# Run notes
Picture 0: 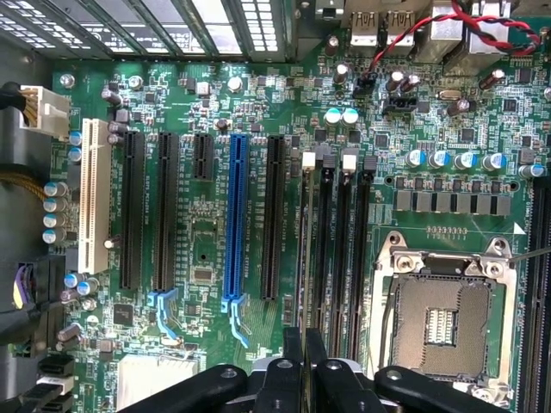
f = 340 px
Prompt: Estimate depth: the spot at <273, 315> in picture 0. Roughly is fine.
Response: 20 centimeters

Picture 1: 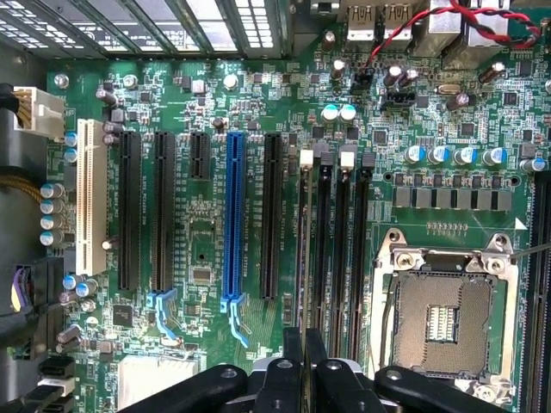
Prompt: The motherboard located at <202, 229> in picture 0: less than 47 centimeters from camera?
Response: yes

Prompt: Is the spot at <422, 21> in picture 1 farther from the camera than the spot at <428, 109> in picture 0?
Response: no

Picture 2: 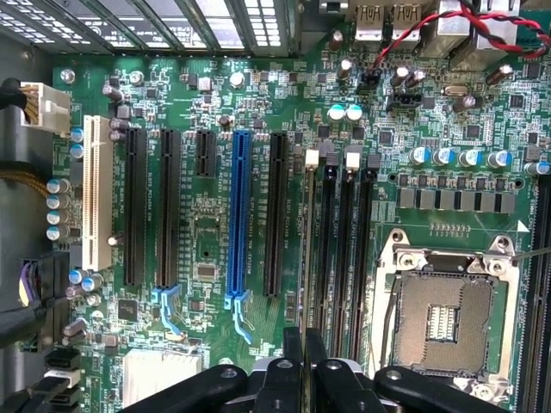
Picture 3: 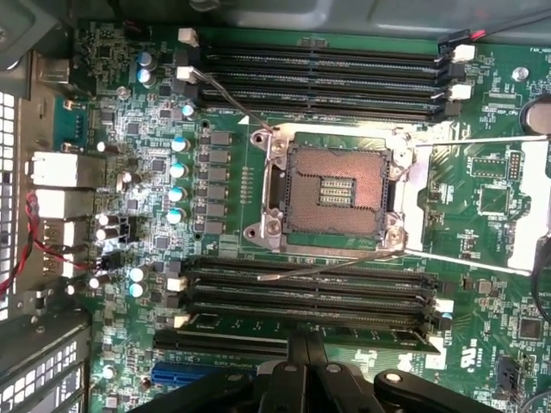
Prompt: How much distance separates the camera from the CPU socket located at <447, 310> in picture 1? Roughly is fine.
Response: 19 centimeters

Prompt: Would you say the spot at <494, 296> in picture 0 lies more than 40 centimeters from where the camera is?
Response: no

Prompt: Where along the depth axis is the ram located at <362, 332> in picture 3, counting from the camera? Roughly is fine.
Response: 19 centimeters

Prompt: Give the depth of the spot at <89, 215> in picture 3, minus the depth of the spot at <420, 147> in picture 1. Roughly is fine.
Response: 3 centimeters

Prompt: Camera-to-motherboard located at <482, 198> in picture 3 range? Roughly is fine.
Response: 20 centimeters

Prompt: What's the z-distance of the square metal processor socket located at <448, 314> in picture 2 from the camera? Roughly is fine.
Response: 19 centimeters

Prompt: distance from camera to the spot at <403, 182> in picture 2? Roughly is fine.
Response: 19 centimeters

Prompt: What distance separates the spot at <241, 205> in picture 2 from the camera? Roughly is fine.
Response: 19 centimeters

